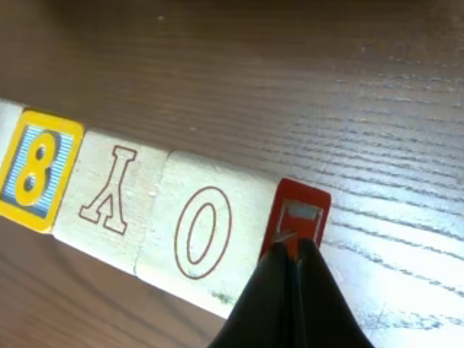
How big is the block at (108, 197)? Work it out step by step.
Real size ≈ 3.0 cm
Opposite edges: (92, 254), (126, 139)
Size in pixels = sqrt((126 - 92)^2 + (254 - 139)^2) = 120 px
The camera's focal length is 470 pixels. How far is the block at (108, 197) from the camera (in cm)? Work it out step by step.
Depth = focal length * real size / size in pixels = 470 * 3.0 / 120 = 11.8 cm
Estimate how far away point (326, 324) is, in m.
0.06
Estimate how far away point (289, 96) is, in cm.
21.1
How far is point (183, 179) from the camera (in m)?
0.11
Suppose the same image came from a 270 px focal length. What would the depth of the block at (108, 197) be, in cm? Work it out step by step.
Depth = focal length * real size / size in pixels = 270 * 3.0 / 120 = 6.8 cm
